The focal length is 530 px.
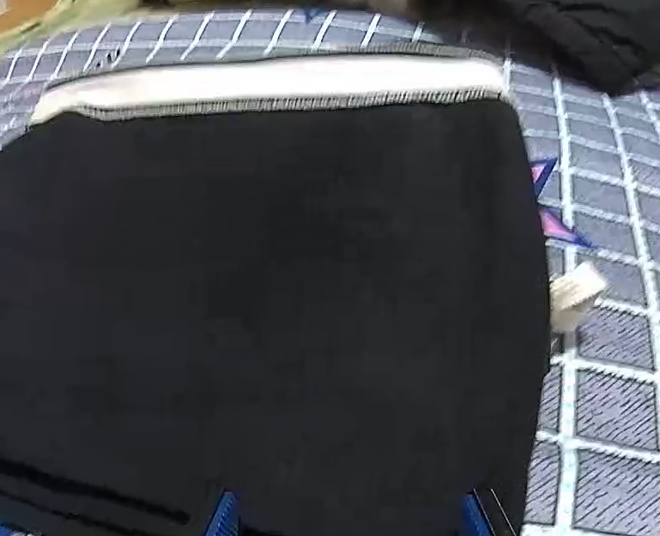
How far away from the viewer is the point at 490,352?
14.9 centimetres

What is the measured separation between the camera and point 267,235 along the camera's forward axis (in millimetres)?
188

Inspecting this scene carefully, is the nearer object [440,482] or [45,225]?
[440,482]

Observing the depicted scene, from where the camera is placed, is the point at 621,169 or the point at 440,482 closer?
the point at 440,482

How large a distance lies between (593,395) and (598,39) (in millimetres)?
328

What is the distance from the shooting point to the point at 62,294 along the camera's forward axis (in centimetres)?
17.9

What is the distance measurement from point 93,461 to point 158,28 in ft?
1.614

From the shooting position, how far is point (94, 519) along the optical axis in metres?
0.130

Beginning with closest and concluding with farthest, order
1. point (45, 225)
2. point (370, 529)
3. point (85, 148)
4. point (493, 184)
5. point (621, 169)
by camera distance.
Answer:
point (370, 529) < point (493, 184) < point (45, 225) < point (85, 148) < point (621, 169)

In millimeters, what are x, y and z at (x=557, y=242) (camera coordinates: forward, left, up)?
(249, -113, 16)

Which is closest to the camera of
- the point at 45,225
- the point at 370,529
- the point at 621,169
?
the point at 370,529

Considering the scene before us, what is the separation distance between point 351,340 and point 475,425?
44 millimetres

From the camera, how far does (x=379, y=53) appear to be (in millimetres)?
251

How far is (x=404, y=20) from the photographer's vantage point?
1.544 ft

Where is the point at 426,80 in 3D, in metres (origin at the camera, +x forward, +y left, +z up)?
(0.238, -0.044, 0.090)

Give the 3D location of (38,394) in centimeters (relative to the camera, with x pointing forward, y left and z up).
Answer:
(14.8, 9.4, -3.7)

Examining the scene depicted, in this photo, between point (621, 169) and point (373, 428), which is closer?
point (373, 428)

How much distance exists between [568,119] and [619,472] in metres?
0.273

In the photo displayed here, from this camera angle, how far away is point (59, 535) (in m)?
0.139

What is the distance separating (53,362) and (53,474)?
0.132 feet

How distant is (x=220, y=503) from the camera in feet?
0.336

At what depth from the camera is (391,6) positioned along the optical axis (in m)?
0.534

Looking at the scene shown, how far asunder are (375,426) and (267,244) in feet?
0.253
